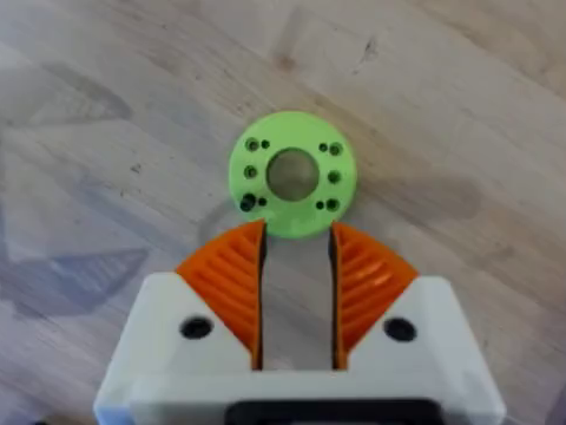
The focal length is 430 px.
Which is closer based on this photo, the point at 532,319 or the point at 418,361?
the point at 418,361

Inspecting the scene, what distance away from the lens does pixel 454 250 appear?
316mm

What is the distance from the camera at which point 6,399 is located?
32.3 centimetres

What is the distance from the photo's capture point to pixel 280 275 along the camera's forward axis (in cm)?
31.7

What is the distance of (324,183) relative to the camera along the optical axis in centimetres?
29.3

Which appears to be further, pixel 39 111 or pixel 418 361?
pixel 39 111

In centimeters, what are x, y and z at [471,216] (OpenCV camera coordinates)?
(13.8, 0.3, 31.5)

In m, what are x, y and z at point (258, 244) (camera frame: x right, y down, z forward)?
(-0.010, 0.013, 0.175)

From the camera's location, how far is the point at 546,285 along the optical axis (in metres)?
0.319

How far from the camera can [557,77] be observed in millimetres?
310

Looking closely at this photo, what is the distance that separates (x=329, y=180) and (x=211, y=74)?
0.114 metres

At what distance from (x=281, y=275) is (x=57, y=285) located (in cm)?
16.4

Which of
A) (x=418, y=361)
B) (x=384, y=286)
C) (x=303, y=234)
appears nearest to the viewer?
(x=418, y=361)

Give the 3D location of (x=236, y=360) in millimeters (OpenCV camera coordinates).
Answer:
(-14, 44, 128)

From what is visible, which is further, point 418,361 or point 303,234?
point 303,234

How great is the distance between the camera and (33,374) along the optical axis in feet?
1.054

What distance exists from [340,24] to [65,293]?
279 millimetres

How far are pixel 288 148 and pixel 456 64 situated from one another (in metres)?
0.138

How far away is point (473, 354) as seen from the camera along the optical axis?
127 mm

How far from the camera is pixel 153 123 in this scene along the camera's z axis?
1.021 feet

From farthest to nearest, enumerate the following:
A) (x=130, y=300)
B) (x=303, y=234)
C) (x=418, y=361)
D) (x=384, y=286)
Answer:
(x=130, y=300)
(x=303, y=234)
(x=384, y=286)
(x=418, y=361)

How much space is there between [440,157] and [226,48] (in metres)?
0.173

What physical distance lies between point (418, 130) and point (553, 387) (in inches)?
8.63
